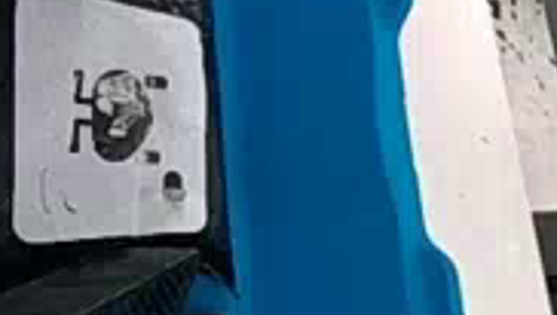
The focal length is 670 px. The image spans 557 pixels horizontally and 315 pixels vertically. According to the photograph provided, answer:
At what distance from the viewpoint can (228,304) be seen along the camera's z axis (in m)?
0.233

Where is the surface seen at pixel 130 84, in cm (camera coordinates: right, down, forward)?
(-4.1, -2.1, 20.0)

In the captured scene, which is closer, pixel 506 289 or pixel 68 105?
pixel 68 105

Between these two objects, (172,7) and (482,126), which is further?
(482,126)

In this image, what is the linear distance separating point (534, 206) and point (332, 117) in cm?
169.8

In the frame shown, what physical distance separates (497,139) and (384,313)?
197 mm

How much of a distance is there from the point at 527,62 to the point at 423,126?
1.784 m

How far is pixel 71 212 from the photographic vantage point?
0.183 meters

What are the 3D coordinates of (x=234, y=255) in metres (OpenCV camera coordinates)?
(-0.014, 0.033, 0.241)

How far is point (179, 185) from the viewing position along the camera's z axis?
20.3 centimetres

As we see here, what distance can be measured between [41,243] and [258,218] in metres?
0.079

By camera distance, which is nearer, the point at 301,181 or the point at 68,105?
the point at 68,105

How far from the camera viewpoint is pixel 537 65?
1.985m

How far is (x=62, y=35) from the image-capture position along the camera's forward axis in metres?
0.191

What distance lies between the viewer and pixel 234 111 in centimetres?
25.1

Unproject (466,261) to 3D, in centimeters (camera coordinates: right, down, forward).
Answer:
(9.4, 5.2, 32.4)

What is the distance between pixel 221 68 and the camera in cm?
25.7

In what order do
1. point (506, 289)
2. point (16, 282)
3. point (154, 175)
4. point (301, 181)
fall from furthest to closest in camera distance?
point (506, 289) > point (301, 181) > point (154, 175) > point (16, 282)

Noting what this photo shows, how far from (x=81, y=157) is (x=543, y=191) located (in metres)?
1.819

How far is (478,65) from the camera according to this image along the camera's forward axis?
37.8 centimetres

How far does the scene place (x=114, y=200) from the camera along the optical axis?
0.624ft

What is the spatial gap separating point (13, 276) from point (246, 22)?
0.120 meters

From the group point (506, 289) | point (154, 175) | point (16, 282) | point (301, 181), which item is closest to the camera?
point (16, 282)
